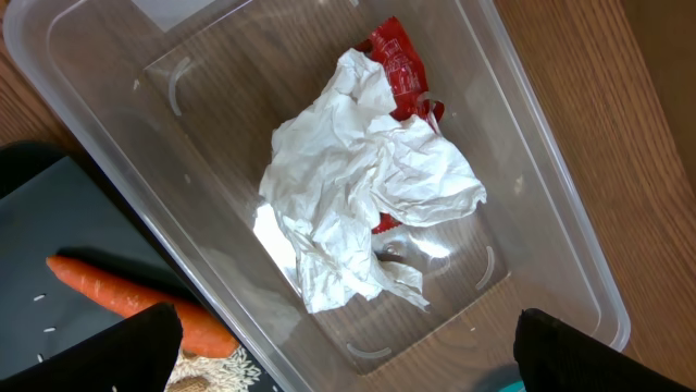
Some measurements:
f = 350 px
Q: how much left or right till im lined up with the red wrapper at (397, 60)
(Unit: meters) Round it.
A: Roughly 0.03 meters right for the red wrapper at (397, 60).
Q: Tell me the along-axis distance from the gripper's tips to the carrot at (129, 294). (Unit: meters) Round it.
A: Looks like 0.11 meters.
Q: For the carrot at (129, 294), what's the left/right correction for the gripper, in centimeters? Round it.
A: Probably 14 centimeters left.
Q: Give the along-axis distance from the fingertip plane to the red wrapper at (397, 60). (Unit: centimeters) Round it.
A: 16 centimeters forward.
